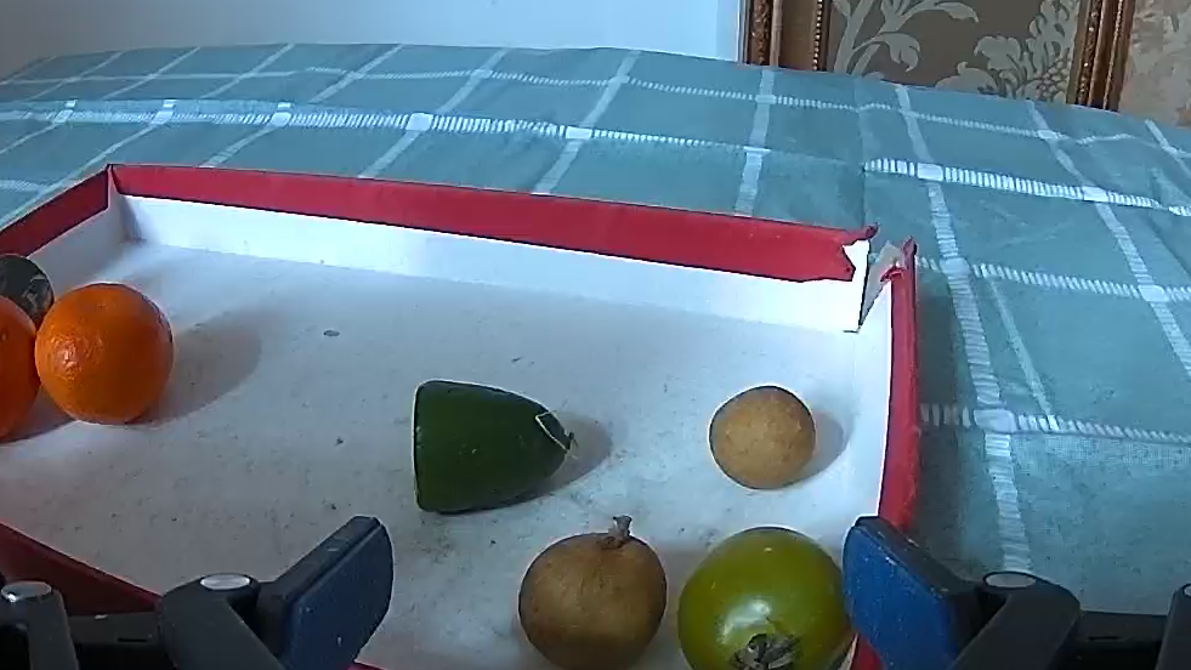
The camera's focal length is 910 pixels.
Prompt: Looking at the small brown round fruit at (597,589), how wide is it?
Options: 3.0 centimetres | 6.0 centimetres
Response: 3.0 centimetres

Prompt: What's the distance between the green tomato at (759,617) and the small brown round fruit at (597,589)?
Options: 3.2 centimetres | 1.3 centimetres | 2.1 centimetres | 0.9 centimetres
Response: 3.2 centimetres

Prompt: Please report the distance between the lens and the small brown round fruit at (597,589).
Options: 10.8 centimetres | 16.8 centimetres
Response: 16.8 centimetres

